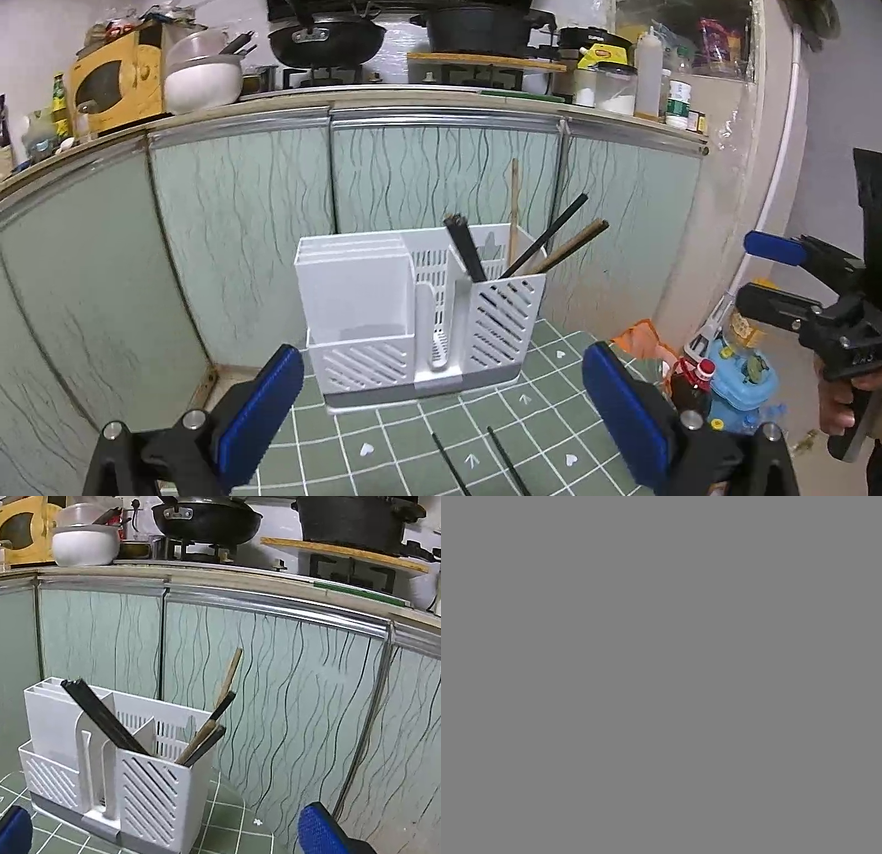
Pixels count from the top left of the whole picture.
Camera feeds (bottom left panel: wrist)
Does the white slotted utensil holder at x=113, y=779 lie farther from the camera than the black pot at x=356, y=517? No.
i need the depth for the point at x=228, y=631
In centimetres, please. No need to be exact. Its depth is about 64 centimetres.
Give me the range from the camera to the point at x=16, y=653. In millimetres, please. Approximately 834 millimetres.
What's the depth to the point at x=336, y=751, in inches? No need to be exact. It's roughly 24 inches from the lens.
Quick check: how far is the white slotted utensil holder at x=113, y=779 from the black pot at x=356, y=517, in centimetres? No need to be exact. roughly 74 centimetres
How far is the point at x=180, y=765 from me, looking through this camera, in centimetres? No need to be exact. 30 centimetres from the camera.
